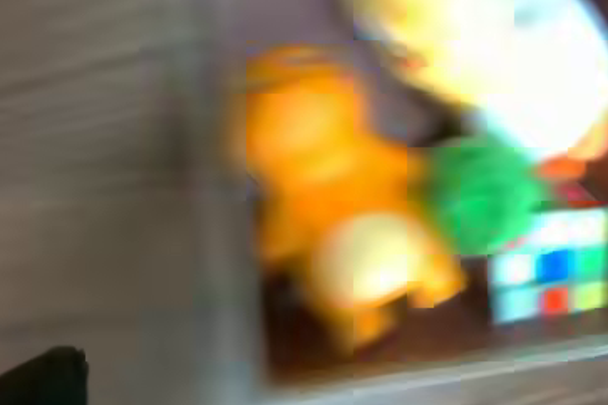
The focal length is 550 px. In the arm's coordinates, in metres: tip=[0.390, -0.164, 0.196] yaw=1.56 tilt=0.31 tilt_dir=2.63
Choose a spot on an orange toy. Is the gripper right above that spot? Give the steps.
Orange toy: at (347, 233)
Going straight down, the gripper lands at: (302, 194)
Offset right in the picture: about 0.019 m
Offset up in the picture: about -0.017 m
Picture right, in the arm's axes = (cos(yaw), sin(yaw)) = (cos(1.56), sin(1.56)) = (0.011, 1.000)
Picture up, in the arm's axes = (-sin(yaw), cos(yaw)) = (-1.000, 0.011)
Move = offset right * picture right + offset up * picture up = 0.019 * (0.011, 1.000) + (-0.017) * (-1.000, 0.011) = (0.017, 0.019) m
Target = tip + move = (0.390, -0.164) + (0.017, 0.019) = (0.407, -0.145) m
Distance to move = sqrt(0.017^2 + 0.019^2) = 0.025 m
Lined up (within 0.02 m)? 0.025 >= 0.02, so no
